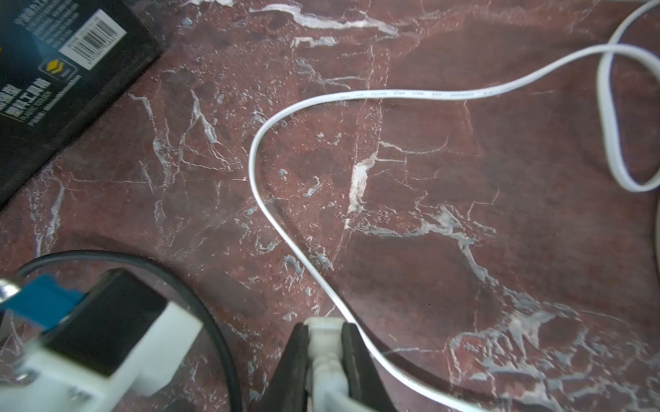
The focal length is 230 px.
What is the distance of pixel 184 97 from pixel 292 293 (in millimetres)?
183

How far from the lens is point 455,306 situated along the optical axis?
0.450 ft

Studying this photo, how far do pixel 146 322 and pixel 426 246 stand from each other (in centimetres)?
15.0

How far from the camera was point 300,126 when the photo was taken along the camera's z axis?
0.579 feet

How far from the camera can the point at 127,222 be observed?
190mm

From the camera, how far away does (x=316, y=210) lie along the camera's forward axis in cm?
16.2

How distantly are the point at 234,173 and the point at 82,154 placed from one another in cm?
15.9

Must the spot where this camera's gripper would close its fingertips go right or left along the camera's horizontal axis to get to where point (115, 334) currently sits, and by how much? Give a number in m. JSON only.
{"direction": "left", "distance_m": 0.084}

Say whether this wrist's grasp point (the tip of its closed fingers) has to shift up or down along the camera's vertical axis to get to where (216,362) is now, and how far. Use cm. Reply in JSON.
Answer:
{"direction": "down", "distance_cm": 4.9}

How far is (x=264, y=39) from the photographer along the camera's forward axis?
7.88 inches

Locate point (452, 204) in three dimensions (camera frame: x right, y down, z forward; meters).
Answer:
(0.081, 0.000, 0.147)

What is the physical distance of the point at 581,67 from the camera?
5.83 inches

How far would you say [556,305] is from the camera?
0.13 meters

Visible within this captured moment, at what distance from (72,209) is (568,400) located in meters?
0.37

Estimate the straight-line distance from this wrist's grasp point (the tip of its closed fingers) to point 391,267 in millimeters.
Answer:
68

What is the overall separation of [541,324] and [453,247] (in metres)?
0.06

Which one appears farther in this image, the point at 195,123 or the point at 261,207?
the point at 195,123

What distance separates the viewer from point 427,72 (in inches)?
6.53

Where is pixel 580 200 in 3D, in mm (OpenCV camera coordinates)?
(149, -2, 135)

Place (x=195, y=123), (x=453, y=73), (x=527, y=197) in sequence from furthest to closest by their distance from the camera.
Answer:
(x=195, y=123), (x=453, y=73), (x=527, y=197)

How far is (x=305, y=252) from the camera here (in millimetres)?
159

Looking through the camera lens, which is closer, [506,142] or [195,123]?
[506,142]

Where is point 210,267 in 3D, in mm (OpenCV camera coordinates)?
(-84, 43, 169)

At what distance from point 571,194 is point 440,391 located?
0.433 ft

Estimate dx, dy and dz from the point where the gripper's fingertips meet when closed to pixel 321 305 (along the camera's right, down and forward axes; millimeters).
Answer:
(-3, 11, 56)

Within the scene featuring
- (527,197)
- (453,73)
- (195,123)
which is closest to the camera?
(527,197)

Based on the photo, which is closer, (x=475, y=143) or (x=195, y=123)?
(x=475, y=143)
